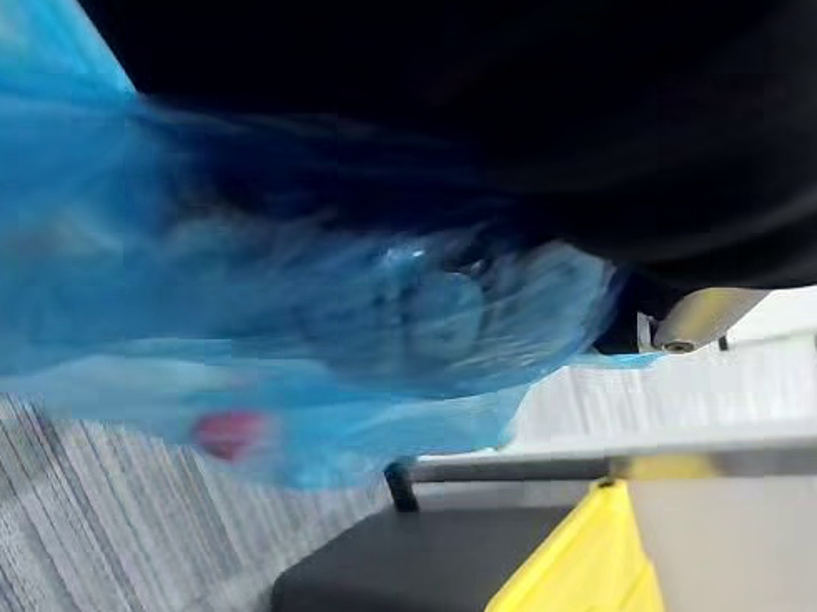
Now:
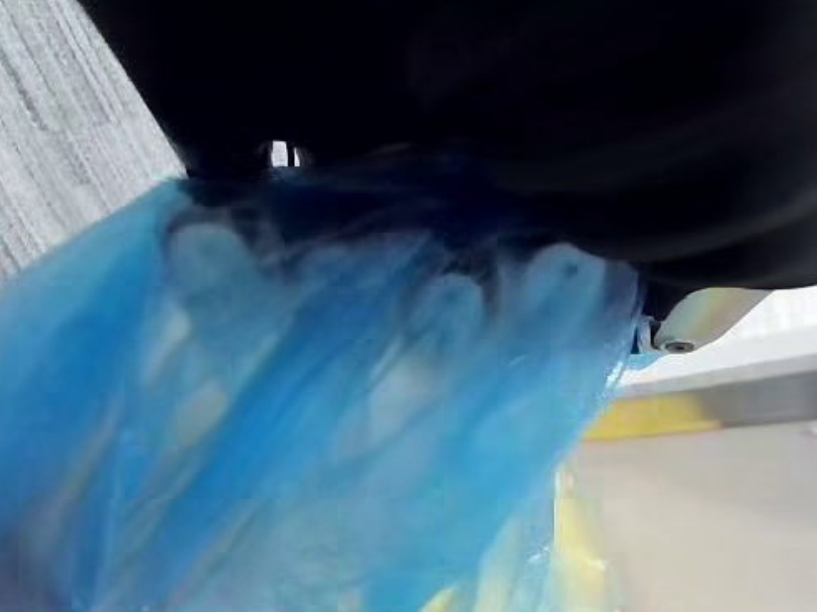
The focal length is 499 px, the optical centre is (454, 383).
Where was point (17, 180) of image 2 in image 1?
hidden
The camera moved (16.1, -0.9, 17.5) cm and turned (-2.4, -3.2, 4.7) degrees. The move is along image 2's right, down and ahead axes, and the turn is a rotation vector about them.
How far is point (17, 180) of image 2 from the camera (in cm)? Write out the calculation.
In image 1: hidden, so can't triangulate
Estimated depth ~ 48.9 cm
